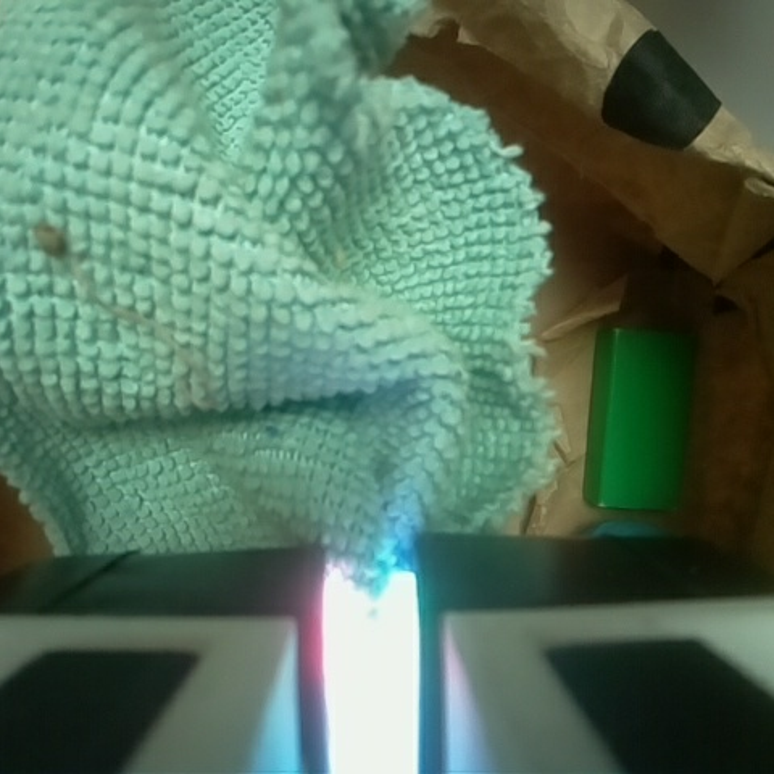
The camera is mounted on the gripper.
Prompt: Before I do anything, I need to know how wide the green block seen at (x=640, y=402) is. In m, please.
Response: 0.034 meters.

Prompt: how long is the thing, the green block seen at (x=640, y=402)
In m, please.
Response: 0.062 meters.

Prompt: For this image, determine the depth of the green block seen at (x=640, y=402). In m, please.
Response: 0.181 meters.

